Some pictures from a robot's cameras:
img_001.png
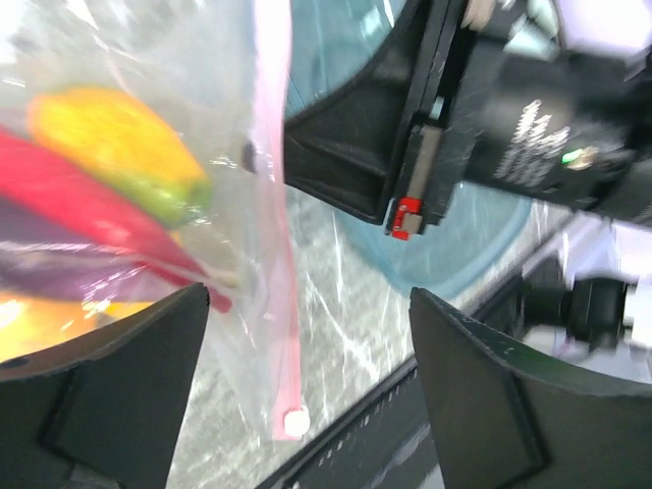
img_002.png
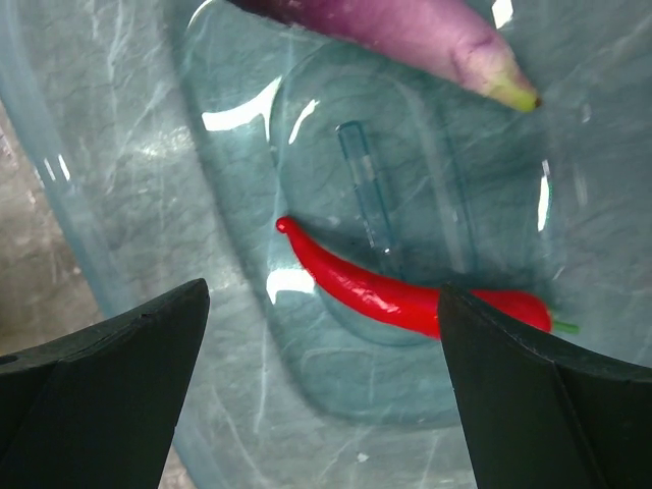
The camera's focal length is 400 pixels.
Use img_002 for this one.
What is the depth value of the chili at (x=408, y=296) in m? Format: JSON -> {"value_m": 0.208}
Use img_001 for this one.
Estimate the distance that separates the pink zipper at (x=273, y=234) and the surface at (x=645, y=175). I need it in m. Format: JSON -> {"value_m": 0.146}
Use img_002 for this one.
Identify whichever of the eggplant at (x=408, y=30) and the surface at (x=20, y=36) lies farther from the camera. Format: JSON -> {"value": "surface at (x=20, y=36)"}
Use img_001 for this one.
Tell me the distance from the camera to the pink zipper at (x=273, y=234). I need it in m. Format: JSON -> {"value_m": 0.184}
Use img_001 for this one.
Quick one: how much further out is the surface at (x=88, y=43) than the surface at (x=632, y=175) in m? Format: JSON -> {"value_m": 0.158}
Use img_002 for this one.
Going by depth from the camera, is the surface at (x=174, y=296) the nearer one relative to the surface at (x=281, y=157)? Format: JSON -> {"value": true}
